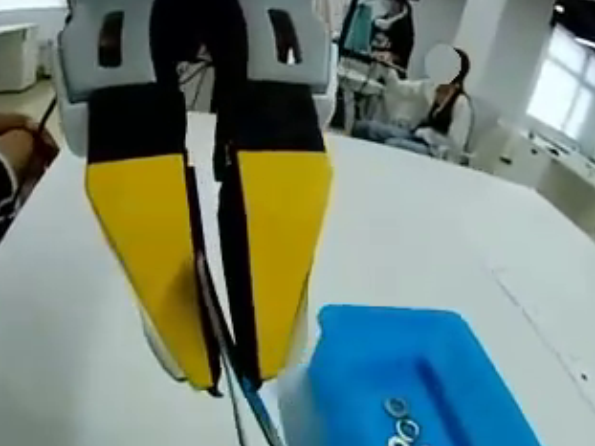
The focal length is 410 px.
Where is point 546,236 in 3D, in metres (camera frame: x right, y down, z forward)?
(0.518, 0.009, 0.732)

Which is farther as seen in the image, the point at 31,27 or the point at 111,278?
the point at 31,27

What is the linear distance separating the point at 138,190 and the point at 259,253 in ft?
0.089

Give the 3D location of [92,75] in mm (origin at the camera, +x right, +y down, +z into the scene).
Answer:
(-48, -37, 85)

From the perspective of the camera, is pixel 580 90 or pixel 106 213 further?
pixel 580 90

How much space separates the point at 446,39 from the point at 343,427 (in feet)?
16.226

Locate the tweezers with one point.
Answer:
(263,422)

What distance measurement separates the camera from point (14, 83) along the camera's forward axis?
3.115 meters

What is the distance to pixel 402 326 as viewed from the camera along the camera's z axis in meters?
0.285

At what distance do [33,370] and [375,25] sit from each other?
2034 mm

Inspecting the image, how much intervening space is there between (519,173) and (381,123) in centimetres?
146.4

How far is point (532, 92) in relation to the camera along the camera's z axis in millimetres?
3933

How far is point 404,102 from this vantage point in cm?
228.0

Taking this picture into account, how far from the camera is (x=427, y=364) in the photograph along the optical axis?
0.302 m

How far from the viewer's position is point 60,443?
0.566ft

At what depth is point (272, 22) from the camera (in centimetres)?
10.7

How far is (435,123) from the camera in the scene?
2227mm

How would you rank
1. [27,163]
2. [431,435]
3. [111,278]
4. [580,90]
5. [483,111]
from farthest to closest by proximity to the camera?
[580,90], [483,111], [27,163], [111,278], [431,435]
